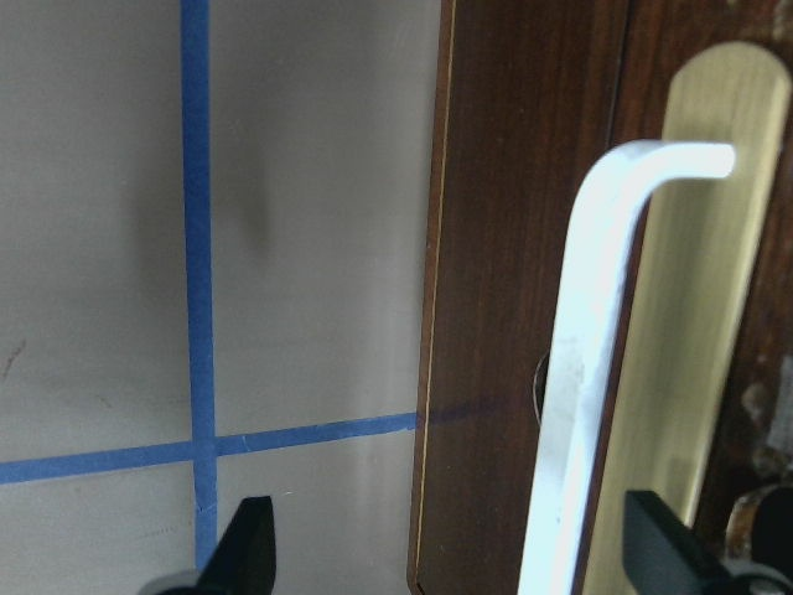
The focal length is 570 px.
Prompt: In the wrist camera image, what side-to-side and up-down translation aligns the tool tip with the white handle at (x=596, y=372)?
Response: right 3.1cm / up 4.5cm

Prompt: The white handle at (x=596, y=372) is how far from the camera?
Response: about 12.7cm

